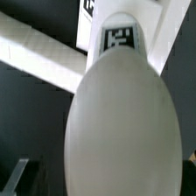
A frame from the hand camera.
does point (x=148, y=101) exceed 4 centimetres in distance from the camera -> yes
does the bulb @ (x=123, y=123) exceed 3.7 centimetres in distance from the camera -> yes
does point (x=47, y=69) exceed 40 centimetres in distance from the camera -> no
